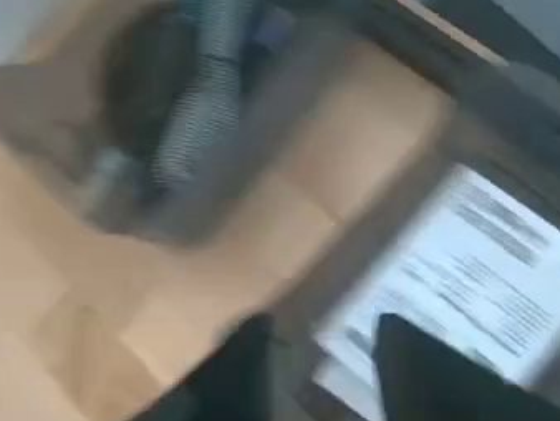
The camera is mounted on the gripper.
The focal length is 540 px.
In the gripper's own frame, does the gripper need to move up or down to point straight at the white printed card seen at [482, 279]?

down

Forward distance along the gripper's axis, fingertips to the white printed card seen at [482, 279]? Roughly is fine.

around 12 centimeters

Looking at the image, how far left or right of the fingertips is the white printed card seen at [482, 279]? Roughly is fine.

8 centimeters right

